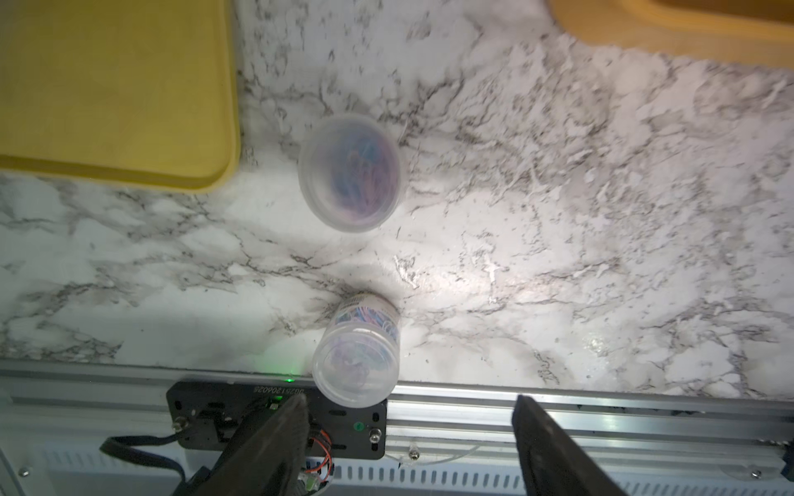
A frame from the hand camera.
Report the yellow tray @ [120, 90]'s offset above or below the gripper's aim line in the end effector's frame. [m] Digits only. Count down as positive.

-0.095

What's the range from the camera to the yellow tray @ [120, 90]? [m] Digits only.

0.177

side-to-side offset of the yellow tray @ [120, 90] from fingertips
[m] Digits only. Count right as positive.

-0.182

